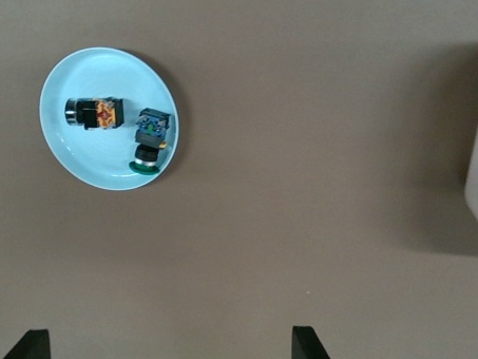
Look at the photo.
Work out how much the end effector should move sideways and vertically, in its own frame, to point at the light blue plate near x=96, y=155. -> The in-plane displacement from the gripper axis to the light blue plate near x=96, y=155 amounts to 13.1 cm to the left and 6.2 cm up.
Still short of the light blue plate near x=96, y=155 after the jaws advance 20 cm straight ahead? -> yep
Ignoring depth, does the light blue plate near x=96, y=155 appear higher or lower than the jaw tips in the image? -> In the image, the light blue plate near x=96, y=155 appears higher than the jaw tips.
